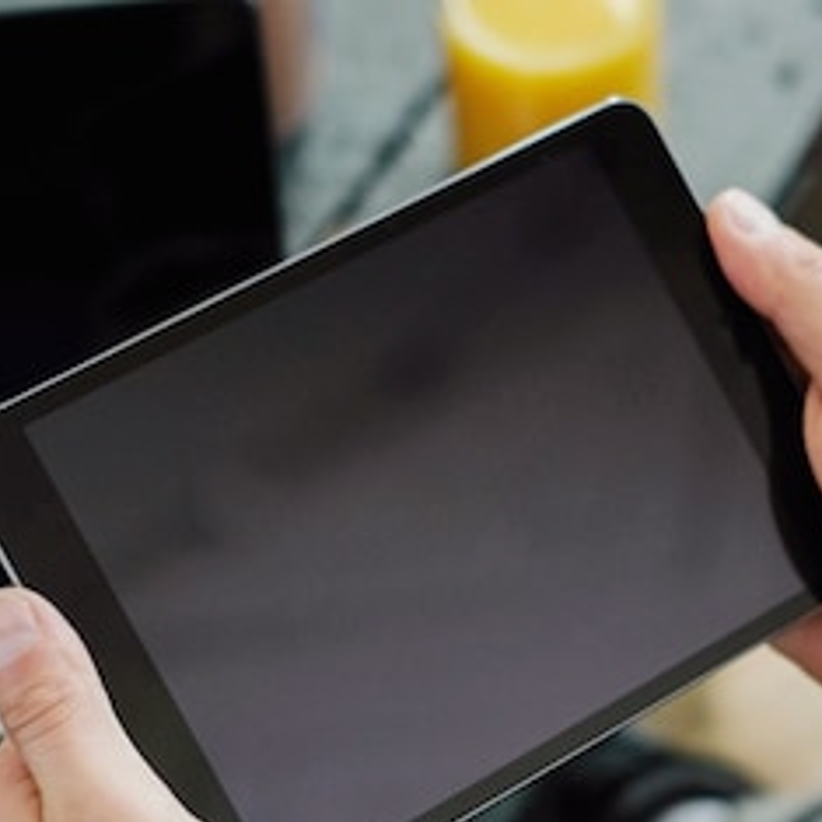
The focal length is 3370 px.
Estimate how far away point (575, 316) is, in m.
0.907
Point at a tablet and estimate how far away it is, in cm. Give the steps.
Location: (421, 508)
Edge pixels: (99, 662), (771, 334)
Apparent size = √((771 - 99)² + (662 - 334)²) = 748 px
Actual size ≈ 19.9 cm
Depth = focal length × actual size / apparent size = 3370 × 19.9 / 748 = 89.7 cm
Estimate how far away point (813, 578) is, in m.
0.937
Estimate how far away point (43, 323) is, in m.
0.937
